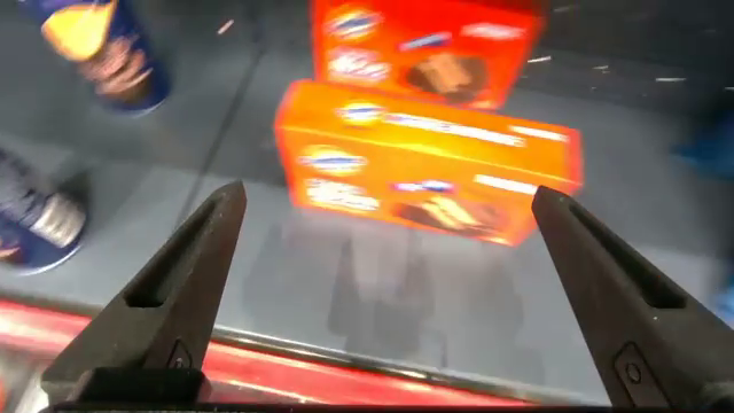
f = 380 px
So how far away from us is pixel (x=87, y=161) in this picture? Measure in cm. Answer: 33.1 centimeters
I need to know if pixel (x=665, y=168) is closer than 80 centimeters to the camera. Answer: yes
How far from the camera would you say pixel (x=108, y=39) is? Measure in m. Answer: 0.320 meters
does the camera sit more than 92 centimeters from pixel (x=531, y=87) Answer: no
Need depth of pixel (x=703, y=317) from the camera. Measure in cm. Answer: 7.5 centimeters
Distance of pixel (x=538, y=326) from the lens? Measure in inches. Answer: 11.2 inches
